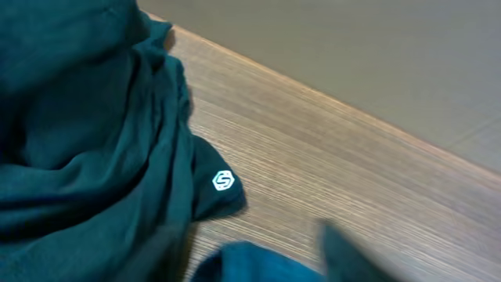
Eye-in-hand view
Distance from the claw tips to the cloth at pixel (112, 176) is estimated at 10.8 centimetres.
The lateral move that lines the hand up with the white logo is 2.4 centimetres to the left.
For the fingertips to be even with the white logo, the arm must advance 11.3 centimetres.
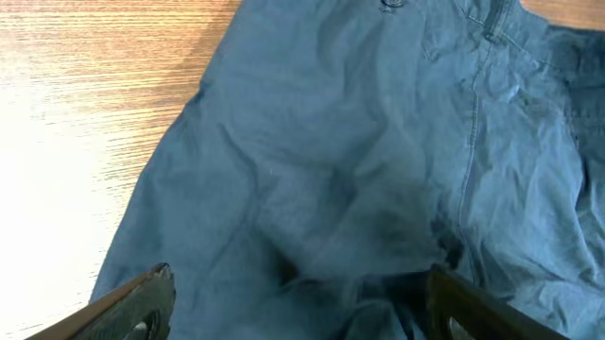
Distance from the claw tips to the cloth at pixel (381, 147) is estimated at 15.5 centimetres.
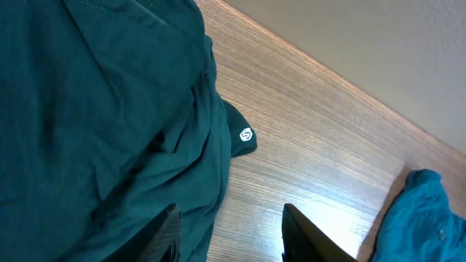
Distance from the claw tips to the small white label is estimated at 23.5 centimetres.
